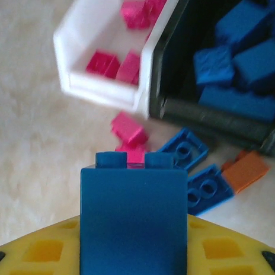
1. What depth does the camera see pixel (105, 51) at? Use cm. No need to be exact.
roughly 32 cm
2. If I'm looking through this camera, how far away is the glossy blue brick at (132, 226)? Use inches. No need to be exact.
roughly 3 in
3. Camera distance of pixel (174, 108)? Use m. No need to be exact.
roughly 0.22 m
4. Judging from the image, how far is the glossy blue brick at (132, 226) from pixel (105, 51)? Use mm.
roughly 292 mm
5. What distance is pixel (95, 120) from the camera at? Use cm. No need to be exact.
roughly 29 cm
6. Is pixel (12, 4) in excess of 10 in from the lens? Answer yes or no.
yes
